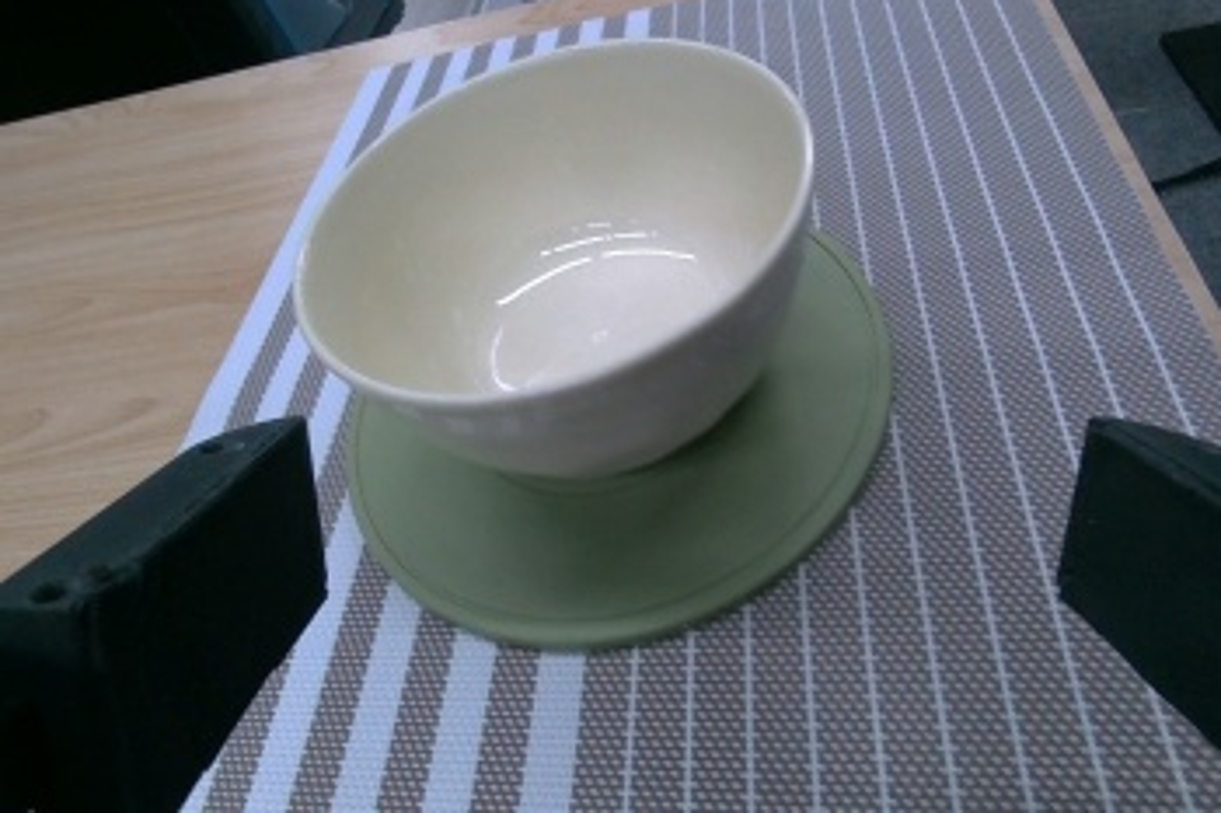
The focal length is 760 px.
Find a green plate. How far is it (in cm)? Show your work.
Position in the image: (559, 563)
Endpoints: (387, 568), (890, 378)
Size in the image = √((890 - 387)² + (568 - 378)²) = 538 px
True size ≈ 14.0 cm
Distance from the camera = focal length × true size / size in the image = 760 × 14.0 / 538 = 19.8 cm
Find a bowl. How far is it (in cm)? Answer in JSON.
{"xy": [552, 252], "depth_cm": 22.9}
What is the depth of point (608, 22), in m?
0.359
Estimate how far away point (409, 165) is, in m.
0.206
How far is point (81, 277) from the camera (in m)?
0.342
